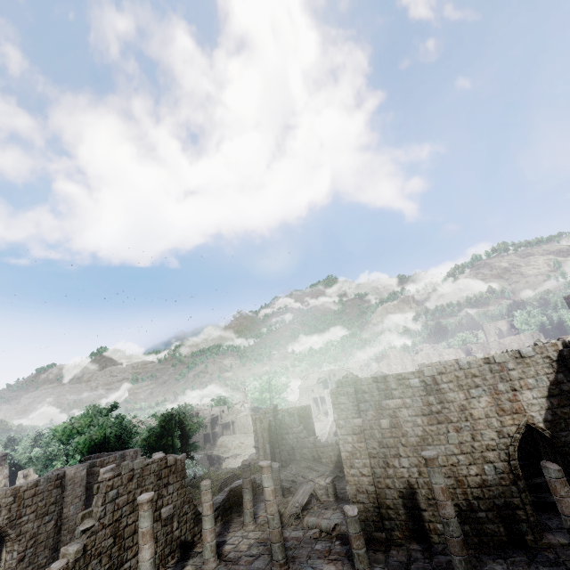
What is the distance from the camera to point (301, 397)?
2904 inches

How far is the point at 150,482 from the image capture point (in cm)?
1405

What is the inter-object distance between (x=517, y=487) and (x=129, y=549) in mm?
16432

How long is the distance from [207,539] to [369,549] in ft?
23.6

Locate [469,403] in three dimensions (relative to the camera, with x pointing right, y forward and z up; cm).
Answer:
(826, 1274, -532)

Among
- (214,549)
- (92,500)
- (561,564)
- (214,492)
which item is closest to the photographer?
(561,564)

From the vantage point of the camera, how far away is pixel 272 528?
473 inches

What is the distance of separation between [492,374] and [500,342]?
48908 mm

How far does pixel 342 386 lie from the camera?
15000mm

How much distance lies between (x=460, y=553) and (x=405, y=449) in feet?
13.3

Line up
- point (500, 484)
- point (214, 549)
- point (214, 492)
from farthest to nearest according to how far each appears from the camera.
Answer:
point (214, 492), point (214, 549), point (500, 484)

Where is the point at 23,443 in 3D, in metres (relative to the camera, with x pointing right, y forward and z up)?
(-52.45, 57.19, -31.72)

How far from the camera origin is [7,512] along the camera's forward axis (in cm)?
1769

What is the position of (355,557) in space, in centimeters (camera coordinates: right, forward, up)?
(265, 1065, -1020)

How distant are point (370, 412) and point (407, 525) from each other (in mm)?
4723

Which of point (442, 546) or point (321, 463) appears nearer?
point (442, 546)

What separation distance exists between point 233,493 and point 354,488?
968 centimetres

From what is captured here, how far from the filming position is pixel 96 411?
43.8 metres

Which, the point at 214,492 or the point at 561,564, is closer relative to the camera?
the point at 561,564

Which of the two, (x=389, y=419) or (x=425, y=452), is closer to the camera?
(x=425, y=452)

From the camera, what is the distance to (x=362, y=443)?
1372 cm

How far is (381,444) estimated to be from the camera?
13.7 metres

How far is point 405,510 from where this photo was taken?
1274 centimetres
